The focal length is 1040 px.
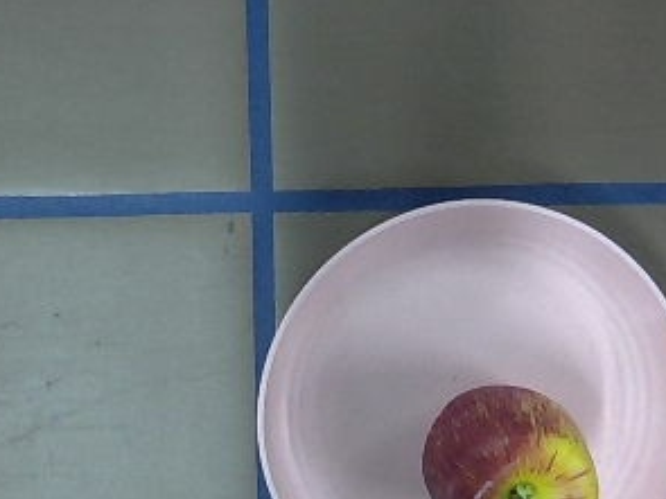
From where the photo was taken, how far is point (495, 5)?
1.566 ft

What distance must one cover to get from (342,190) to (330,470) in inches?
5.24

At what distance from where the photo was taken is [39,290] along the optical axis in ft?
1.581

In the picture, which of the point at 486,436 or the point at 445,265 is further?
the point at 445,265

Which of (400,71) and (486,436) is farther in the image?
(400,71)

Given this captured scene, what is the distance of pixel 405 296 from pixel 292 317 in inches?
2.22

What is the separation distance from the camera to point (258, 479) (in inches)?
19.71

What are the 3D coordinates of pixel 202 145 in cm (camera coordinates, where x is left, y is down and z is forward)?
(6.0, -4.8, 47.8)

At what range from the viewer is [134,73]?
472 millimetres

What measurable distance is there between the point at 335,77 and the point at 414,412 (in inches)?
6.35

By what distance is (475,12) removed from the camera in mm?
477

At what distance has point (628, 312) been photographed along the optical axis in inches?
19.12

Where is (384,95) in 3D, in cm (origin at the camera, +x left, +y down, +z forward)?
(-2.4, -7.1, 48.0)

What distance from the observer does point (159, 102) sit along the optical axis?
0.474 meters

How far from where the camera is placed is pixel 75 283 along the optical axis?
0.482m

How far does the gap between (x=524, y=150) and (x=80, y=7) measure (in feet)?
0.699

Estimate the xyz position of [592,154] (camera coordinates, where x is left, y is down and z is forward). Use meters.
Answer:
(-0.121, -0.044, 0.489)

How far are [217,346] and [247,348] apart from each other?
1.4cm

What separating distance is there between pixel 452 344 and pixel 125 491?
17.1 cm

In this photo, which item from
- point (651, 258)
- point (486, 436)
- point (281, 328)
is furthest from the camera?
point (651, 258)

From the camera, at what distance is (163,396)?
0.492 meters

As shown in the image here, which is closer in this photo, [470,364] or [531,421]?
[531,421]

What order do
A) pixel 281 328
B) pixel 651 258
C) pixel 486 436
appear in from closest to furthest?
pixel 486 436 → pixel 281 328 → pixel 651 258
